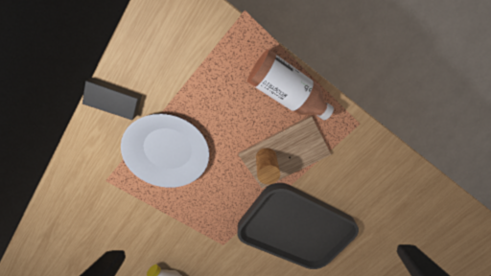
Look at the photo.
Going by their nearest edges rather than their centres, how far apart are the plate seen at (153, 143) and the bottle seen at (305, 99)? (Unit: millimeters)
134 mm
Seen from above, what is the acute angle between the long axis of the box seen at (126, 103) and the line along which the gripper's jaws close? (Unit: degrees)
24°
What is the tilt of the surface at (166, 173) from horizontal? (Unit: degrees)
25°
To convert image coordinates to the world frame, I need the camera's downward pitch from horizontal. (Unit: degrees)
62°
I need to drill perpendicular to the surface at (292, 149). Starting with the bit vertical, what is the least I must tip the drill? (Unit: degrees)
0°
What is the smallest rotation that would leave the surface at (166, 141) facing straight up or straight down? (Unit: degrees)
0°
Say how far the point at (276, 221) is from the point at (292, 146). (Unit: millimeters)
214 mm
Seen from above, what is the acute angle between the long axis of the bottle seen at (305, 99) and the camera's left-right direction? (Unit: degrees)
33°
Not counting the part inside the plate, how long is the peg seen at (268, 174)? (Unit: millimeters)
63 mm
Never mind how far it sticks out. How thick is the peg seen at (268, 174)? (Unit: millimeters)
43 mm
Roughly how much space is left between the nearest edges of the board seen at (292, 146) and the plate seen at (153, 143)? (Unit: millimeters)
58 mm
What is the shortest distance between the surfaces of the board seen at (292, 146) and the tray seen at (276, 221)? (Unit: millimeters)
7 mm
